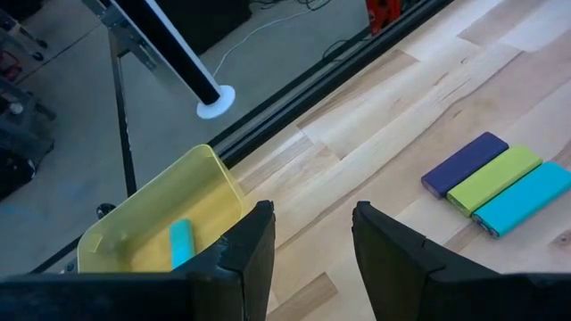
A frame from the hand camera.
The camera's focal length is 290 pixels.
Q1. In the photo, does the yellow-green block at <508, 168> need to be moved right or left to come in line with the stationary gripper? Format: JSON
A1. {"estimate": "left"}

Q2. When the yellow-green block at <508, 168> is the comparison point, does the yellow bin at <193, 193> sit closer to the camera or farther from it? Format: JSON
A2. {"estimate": "farther"}

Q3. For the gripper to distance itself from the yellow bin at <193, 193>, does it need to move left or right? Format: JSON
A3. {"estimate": "right"}

